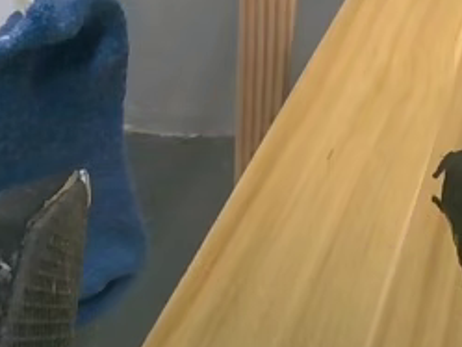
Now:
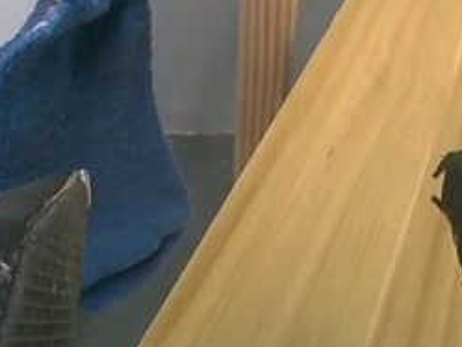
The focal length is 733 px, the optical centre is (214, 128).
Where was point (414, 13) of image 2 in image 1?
[413, 14]
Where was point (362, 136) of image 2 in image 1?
[362, 138]
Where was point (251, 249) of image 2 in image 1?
[251, 252]
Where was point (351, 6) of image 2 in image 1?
[350, 7]
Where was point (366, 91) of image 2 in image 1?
[365, 93]
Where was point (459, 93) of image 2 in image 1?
[458, 94]
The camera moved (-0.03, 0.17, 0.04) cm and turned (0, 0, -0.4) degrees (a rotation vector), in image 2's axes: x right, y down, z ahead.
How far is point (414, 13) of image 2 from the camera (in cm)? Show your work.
In image 1: (413, 14)
Lens distortion: small
Without the rotation = (413, 14) rotated by (0, 0, 0.4) degrees = (414, 15)
Shift in y = 15 − 13 = 2 px, too small to triangulate
Estimated depth ≈ 55.8 cm
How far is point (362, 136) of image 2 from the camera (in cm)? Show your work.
In image 1: (362, 138)
Lens distortion: small
Without the rotation = (362, 138) rotated by (0, 0, 0.4) degrees = (362, 139)
Shift in y = 139 − 136 = 3 px, too small to triangulate
Estimated depth ≈ 45.3 cm
